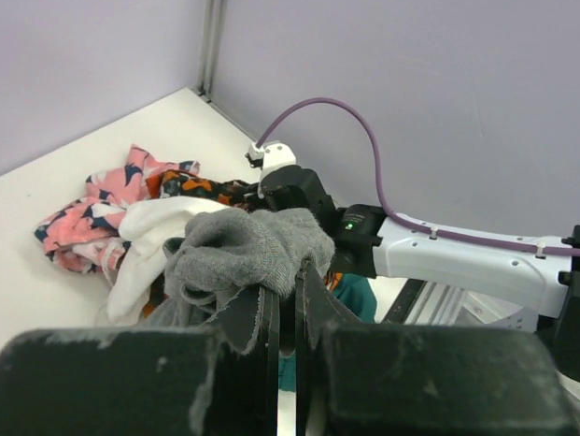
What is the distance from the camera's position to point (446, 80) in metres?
0.61

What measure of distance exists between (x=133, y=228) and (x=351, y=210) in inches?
11.55

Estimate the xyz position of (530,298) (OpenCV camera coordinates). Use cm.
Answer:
(22.2, 7.4, 33.1)

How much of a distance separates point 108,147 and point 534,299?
77.2cm

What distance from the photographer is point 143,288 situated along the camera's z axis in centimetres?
50.0

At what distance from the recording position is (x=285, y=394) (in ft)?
1.97

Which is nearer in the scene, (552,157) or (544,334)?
(544,334)

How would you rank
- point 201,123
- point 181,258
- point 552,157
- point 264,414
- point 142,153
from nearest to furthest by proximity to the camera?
point 264,414 < point 181,258 < point 552,157 < point 142,153 < point 201,123

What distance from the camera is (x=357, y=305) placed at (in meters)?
0.60

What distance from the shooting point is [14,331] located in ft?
1.77

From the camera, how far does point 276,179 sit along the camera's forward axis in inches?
17.67

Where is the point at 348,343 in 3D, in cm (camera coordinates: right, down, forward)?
(0.6, 1.2, 3.5)

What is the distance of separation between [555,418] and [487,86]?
25.94 inches

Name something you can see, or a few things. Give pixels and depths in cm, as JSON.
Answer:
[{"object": "white cloth", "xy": [153, 233], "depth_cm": 50.1}]

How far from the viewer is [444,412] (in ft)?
0.10

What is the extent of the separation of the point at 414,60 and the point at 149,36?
0.50 meters

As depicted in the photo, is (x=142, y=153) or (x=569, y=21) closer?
(x=569, y=21)

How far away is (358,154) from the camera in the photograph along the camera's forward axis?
0.80 m
